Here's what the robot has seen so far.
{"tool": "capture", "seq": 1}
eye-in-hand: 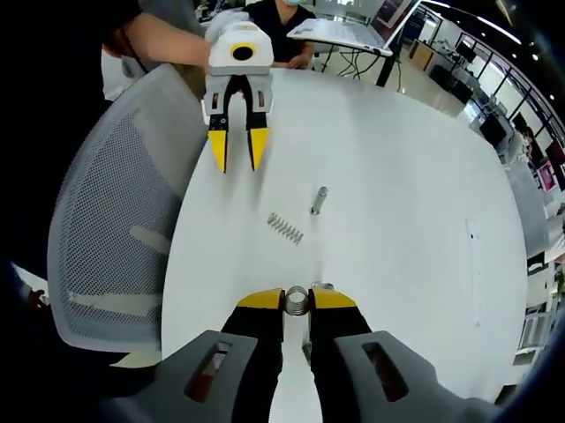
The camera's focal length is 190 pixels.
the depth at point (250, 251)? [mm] 235 millimeters
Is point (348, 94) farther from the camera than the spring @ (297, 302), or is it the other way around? point (348, 94)
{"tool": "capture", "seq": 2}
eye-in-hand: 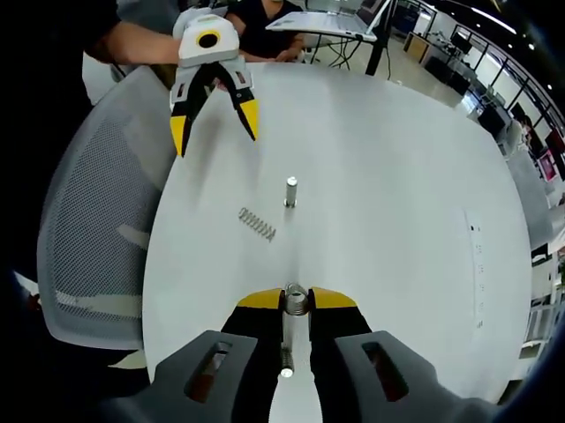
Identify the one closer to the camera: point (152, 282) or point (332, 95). point (152, 282)
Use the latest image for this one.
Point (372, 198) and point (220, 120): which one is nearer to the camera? point (372, 198)
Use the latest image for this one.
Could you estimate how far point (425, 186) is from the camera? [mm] 278 millimeters
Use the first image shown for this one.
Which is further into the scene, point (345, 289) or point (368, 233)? point (368, 233)
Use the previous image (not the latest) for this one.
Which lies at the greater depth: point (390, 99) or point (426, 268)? point (390, 99)
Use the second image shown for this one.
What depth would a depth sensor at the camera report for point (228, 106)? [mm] 333 millimeters
